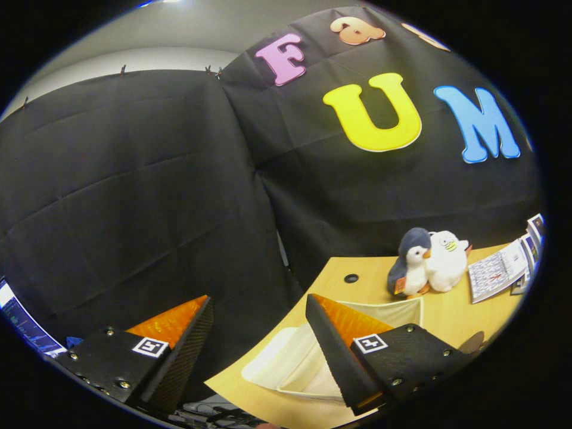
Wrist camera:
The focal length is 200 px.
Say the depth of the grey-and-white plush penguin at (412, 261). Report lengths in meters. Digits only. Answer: 0.419
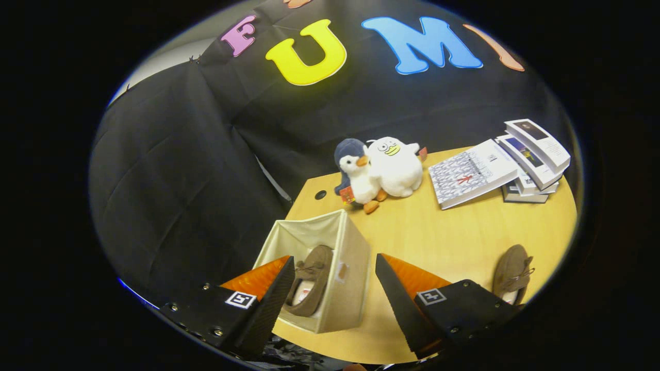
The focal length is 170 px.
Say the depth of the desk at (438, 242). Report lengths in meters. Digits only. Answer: 0.322
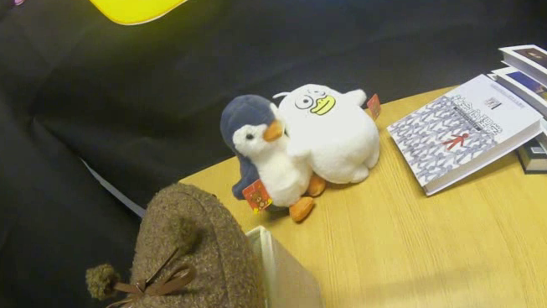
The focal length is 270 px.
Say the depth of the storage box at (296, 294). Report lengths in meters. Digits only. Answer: 0.246
